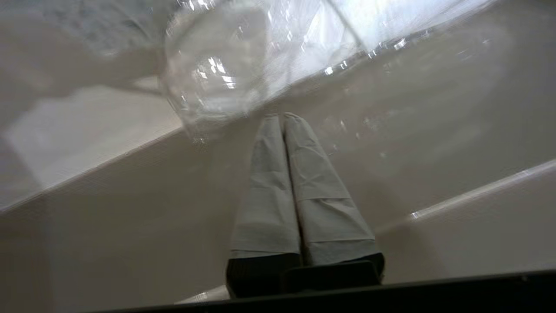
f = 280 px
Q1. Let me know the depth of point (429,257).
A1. Roughly 8.3 in.

